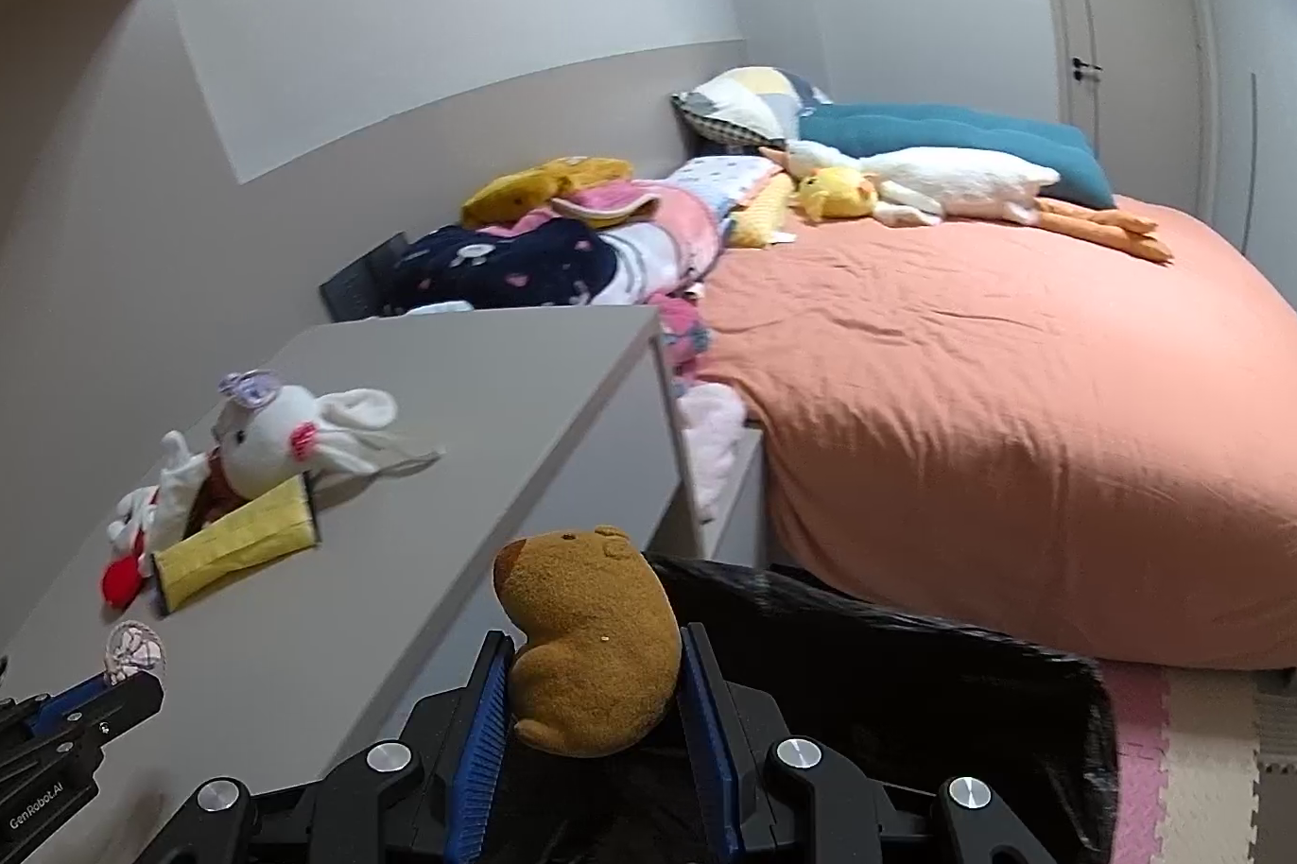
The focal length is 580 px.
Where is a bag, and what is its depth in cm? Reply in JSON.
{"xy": [926, 670], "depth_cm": 27.1}
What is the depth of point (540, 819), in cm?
34.9
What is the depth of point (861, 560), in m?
0.837
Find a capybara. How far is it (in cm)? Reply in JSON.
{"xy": [591, 651], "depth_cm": 10.2}
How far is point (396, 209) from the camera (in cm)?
74.4
